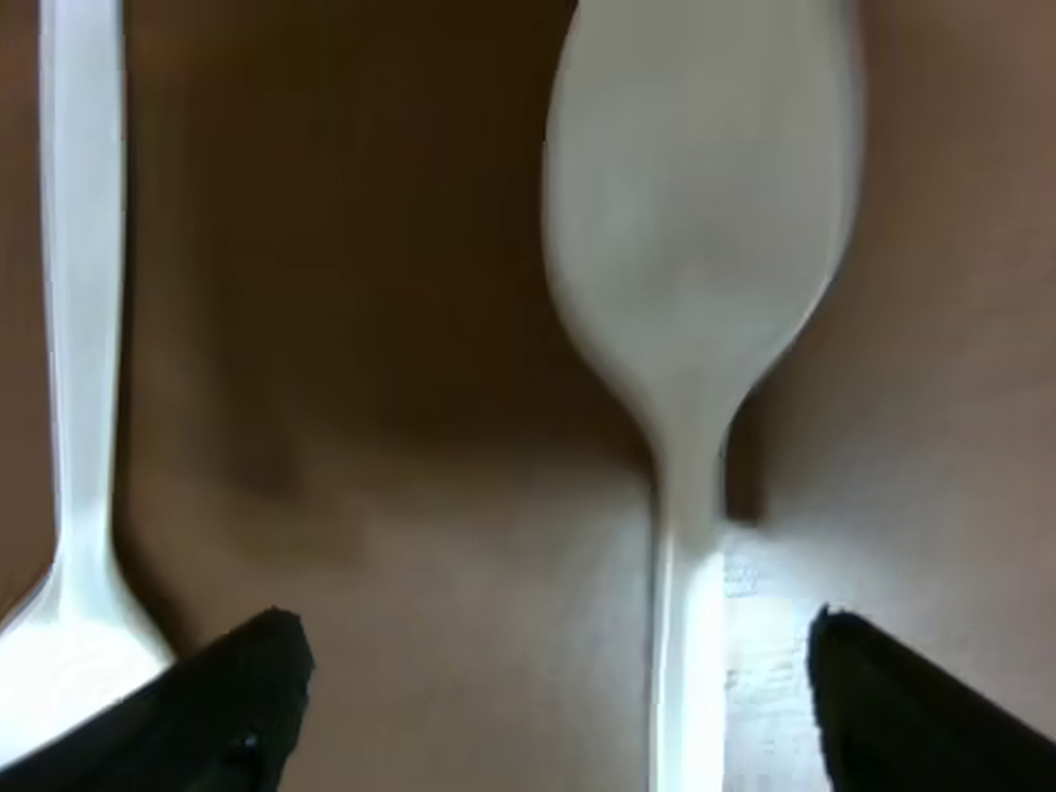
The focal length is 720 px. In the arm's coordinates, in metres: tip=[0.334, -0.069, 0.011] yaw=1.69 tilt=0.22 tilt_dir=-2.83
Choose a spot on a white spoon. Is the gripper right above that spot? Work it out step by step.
White spoon: at (705, 113)
Spot straight below the gripper: (550, 572)
Offset right in the image ≈ 0.018 m
Offset up in the image ≈ 0.068 m
Image right, in the arm's axes = (cos(yaw), sin(yaw)) = (cos(1.69), sin(1.69)) = (-0.119, 0.993)
Image up, in the arm's axes = (-sin(yaw), cos(yaw)) = (-0.993, -0.119)
Move = offset right × image right + offset up × image up = 0.018 × (-0.119, 0.993) + 0.068 × (-0.993, -0.119) = (-0.070, 0.010) m
New position = tip + move = (0.334, -0.069) + (-0.070, 0.010) = (0.264, -0.059) m
Distance to move = √((-0.070)² + 0.010²) = 0.071 m
Lined up (within 0.02 m)? 0.071 ≥ 0.02, so no
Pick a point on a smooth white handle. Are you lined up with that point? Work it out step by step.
Smooth white handle: at (84, 91)
Spot straight below the gripper: (550, 572)
Offset right in the image ≈ -0.066 m
Offset up in the image ≈ 0.072 m
Image right, in the arm's axes = (cos(yaw), sin(yaw)) = (cos(1.69), sin(1.69)) = (-0.119, 0.993)
Image up, in the arm's axes = (-sin(yaw), cos(yaw)) = (-0.993, -0.119)
Move = offset right × image right + offset up × image up = -0.066 × (-0.119, 0.993) + 0.072 × (-0.993, -0.119) = (-0.064, -0.074) m
New position = tip + move = (0.334, -0.069) + (-0.064, -0.074) = (0.270, -0.143) m
Distance to move = √((-0.064)² + (-0.074)²) = 0.098 m
Lined up (within 0.02 m)? 0.098 ≥ 0.02, so no
